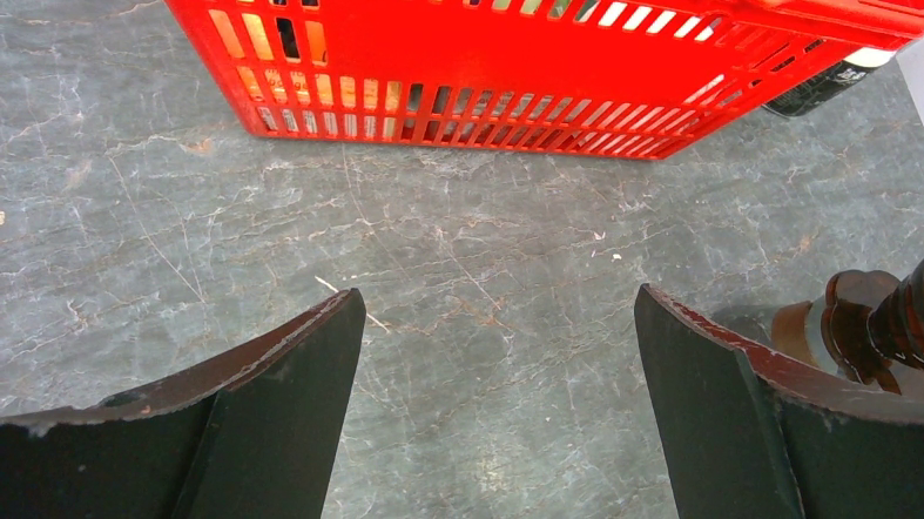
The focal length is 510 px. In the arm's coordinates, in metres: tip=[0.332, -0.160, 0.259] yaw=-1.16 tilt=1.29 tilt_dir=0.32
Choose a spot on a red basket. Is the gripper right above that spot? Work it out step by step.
Red basket: pixel (462, 67)
Going straight down, the gripper lands at: (404, 391)
Error right in the picture ≈ 0.007 m
Error up in the picture ≈ 0.180 m
Picture right, in the arm's axes = (cos(yaw), sin(yaw)) = (cos(-1.16), sin(-1.16)) = (0.399, -0.917)
Picture up, in the arm's axes = (-sin(yaw), cos(yaw)) = (0.917, 0.399)
Move = error right * picture right + error up * picture up = 0.007 * (0.399, -0.917) + 0.180 * (0.917, 0.399) = (0.168, 0.065) m
New position = tip + move = (0.332, -0.160) + (0.168, 0.065) = (0.500, -0.095) m
Distance to move = sqrt(0.168^2 + 0.065^2) = 0.180 m
Lined up (within 0.02 m)? 0.180 >= 0.02, so no
